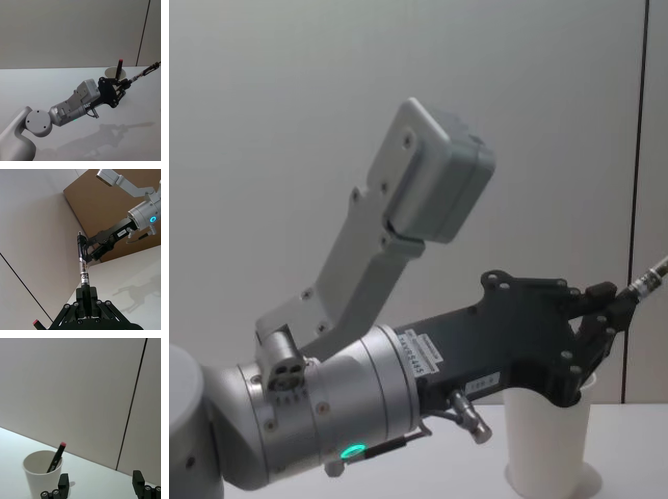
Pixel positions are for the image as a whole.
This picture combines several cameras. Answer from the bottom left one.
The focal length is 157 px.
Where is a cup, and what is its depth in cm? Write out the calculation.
Pixel: (40, 480)
Opposite edges: (27, 481), (61, 471)
Size in pixels = √((61 - 27)² + (481 - 471)²) = 35 px
True size ≈ 7.6 cm
Depth = focal length × true size / size in pixels = 157 × 7.6 / 35 = 34.1 cm
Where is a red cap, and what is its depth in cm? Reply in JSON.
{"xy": [63, 444], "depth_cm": 36.7}
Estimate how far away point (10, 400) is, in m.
0.585
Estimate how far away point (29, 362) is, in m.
0.486
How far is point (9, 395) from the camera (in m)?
0.576
